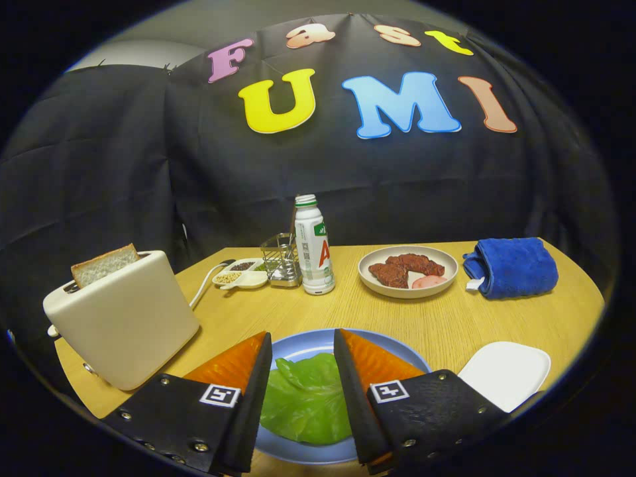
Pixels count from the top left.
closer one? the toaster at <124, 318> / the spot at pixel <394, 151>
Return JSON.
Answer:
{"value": "toaster at <124, 318>"}
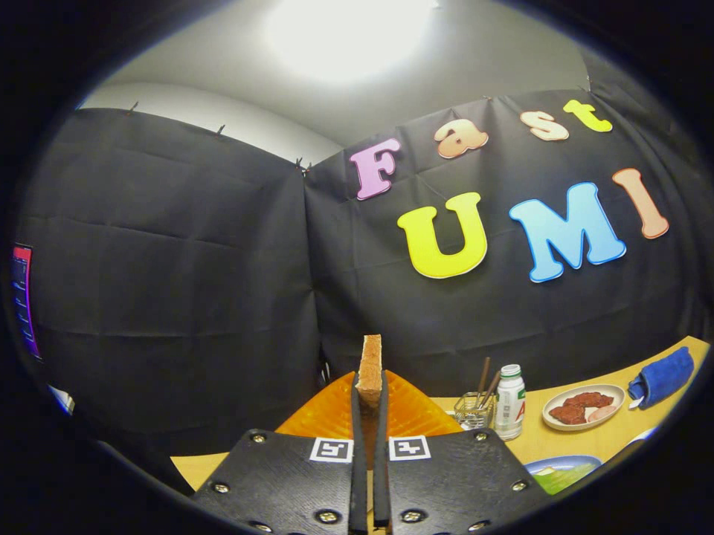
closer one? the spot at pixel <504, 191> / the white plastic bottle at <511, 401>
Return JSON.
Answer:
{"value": "white plastic bottle at <511, 401>"}
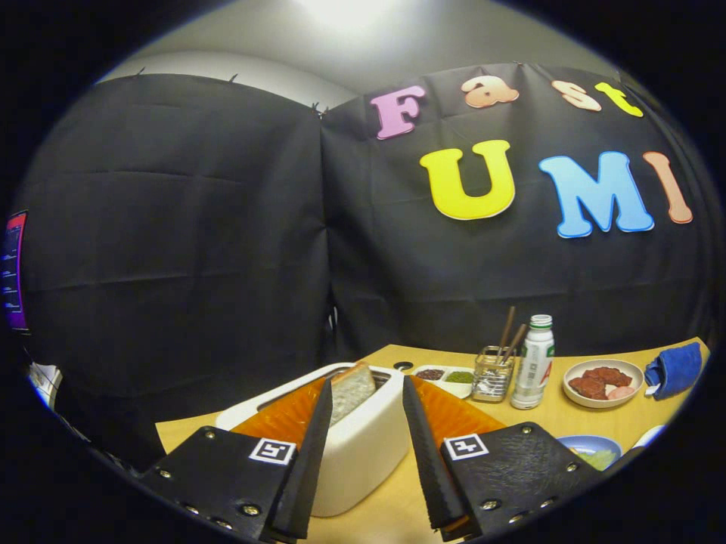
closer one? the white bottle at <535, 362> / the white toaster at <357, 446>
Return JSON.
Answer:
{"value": "white toaster"}
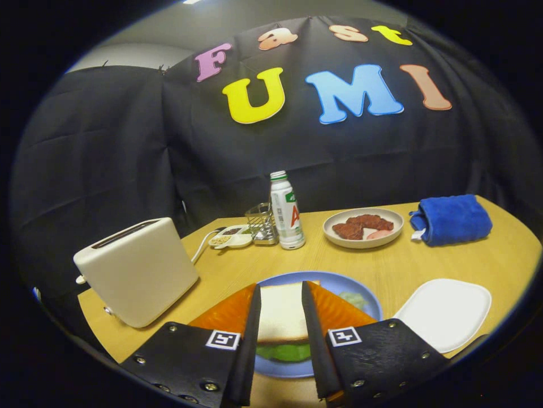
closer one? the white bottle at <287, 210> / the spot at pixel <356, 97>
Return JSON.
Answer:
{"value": "white bottle at <287, 210>"}
